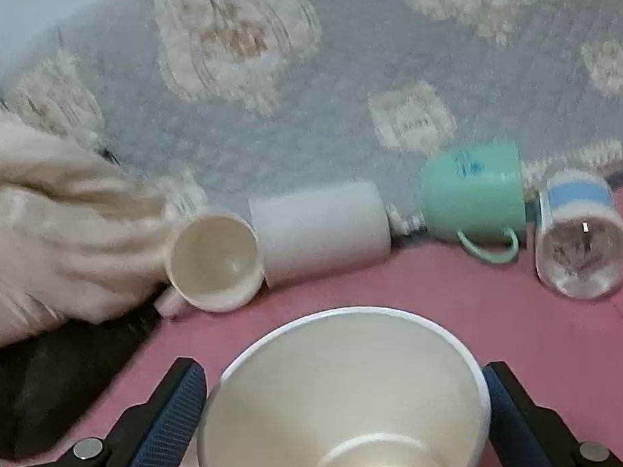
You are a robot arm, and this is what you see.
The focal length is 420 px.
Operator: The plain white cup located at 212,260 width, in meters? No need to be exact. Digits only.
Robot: 0.08
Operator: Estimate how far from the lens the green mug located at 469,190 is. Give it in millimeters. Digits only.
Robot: 325
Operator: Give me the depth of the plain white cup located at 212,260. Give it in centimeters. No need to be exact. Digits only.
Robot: 34
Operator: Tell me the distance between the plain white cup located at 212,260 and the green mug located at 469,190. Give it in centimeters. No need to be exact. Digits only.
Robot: 22
